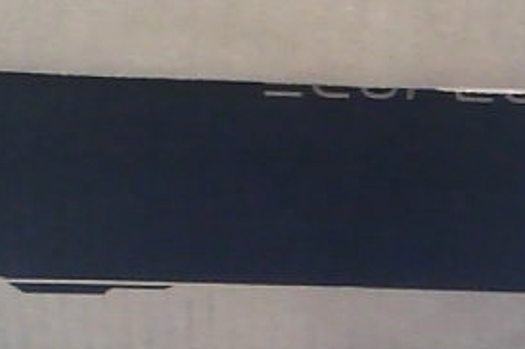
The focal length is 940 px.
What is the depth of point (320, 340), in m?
0.285
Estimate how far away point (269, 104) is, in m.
0.244
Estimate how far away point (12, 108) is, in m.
0.242
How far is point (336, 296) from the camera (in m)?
0.277
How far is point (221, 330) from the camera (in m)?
0.283
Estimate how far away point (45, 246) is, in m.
0.267
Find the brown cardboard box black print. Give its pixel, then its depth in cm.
(68, 79), 24.0 cm
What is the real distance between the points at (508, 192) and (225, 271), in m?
0.083
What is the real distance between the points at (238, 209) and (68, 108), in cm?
5.4
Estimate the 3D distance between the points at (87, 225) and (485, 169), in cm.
11.0
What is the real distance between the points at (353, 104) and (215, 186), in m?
0.045
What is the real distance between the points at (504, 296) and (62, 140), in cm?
13.4
